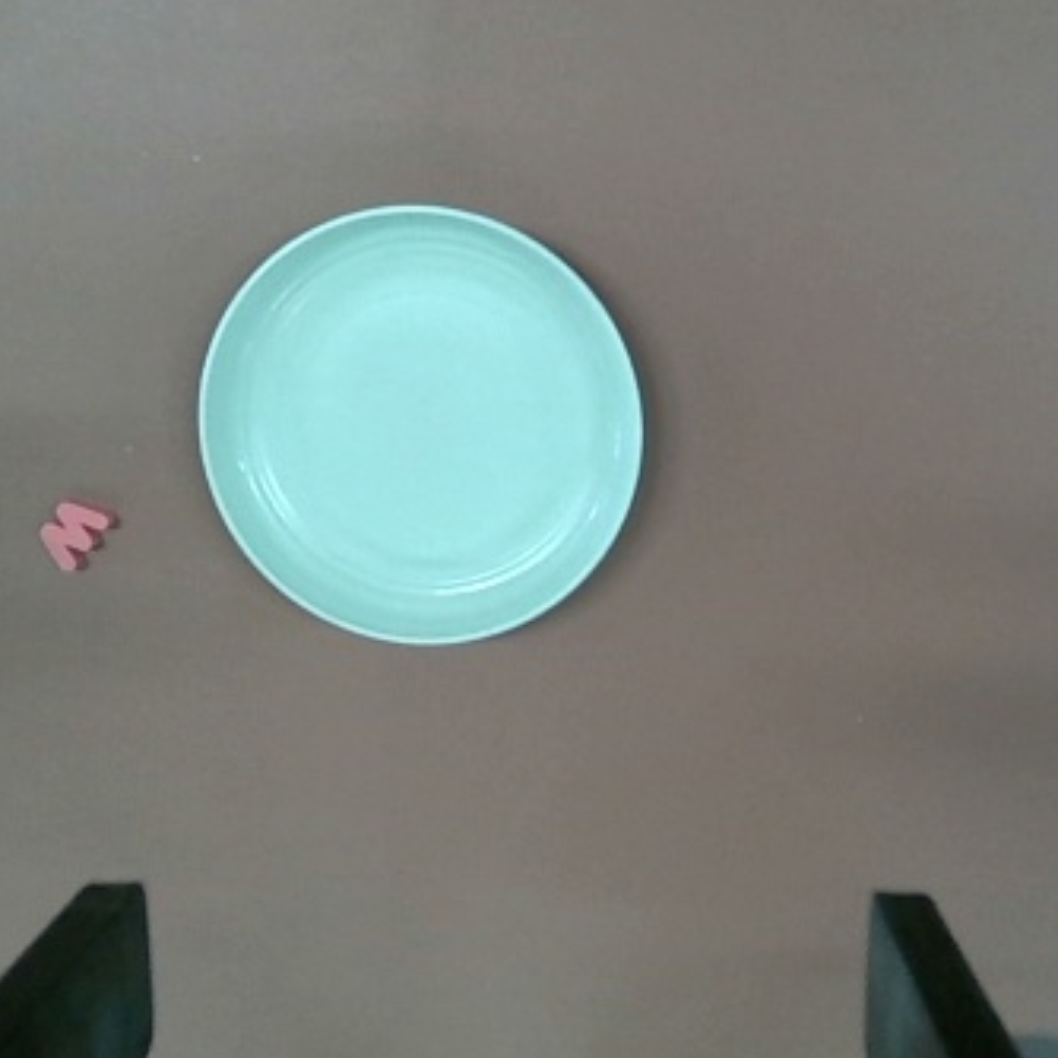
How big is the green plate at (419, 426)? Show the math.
True size ≈ 20.1 cm
Edge pixels: (197, 426), (644, 426)
Apparent size = 644 − 197 = 447 px
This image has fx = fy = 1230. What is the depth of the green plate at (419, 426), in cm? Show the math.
Distance = focal length × true size / apparent size = 1230 × 20.1 / 447 = 55.3 cm
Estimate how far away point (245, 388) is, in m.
0.56
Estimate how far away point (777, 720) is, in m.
0.59
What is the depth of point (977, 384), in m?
0.55
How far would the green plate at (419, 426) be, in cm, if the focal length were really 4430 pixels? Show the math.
Distance = focal length × true size / apparent size = 4430 × 20.1 / 447 = 199.2 cm
